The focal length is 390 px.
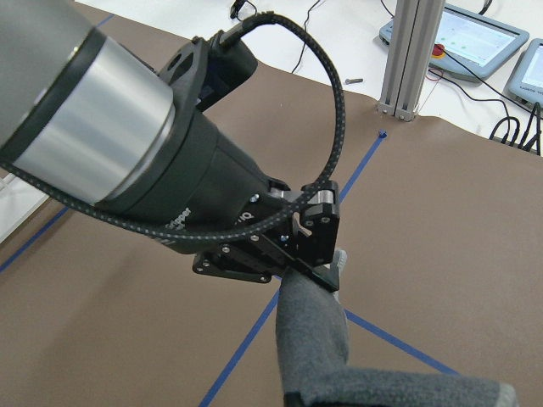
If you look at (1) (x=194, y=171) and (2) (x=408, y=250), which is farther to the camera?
(2) (x=408, y=250)

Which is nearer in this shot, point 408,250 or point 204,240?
point 204,240

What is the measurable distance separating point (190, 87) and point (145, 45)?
85.4 centimetres

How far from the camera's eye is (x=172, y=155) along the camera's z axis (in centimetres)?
19.0

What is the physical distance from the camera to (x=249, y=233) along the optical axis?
0.21 m

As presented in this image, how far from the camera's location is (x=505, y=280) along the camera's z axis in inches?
21.00

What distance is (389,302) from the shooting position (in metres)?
0.53

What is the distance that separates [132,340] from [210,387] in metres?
0.13

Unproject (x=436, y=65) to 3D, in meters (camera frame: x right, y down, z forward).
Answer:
(0.393, -0.326, 0.933)

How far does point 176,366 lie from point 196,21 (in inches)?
39.27

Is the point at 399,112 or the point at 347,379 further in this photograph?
the point at 399,112

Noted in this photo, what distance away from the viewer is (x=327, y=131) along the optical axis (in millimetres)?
725

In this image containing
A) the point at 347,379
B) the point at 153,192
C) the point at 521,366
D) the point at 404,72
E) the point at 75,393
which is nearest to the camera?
the point at 347,379

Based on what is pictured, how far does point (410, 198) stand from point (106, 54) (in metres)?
0.54

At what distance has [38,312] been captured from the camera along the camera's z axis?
576 mm

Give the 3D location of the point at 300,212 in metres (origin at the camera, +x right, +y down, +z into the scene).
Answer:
(0.019, 0.007, 0.249)

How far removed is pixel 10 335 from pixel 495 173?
0.78m

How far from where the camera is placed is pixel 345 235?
597mm

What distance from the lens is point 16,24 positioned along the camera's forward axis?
0.484ft

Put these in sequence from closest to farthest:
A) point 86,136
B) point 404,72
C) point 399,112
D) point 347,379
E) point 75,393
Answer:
point 347,379, point 86,136, point 75,393, point 404,72, point 399,112

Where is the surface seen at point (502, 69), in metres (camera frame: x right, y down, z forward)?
(0.542, -0.310, 0.915)

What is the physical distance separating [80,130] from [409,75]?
593 millimetres

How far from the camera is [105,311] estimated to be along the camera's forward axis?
0.57 m
